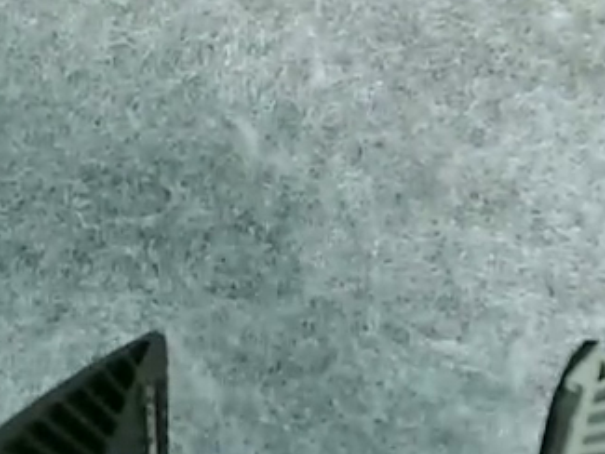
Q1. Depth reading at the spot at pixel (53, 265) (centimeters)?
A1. 17.1 cm

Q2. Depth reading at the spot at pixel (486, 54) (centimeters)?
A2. 19.3 cm

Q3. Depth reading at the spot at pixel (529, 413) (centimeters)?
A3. 18.3 cm

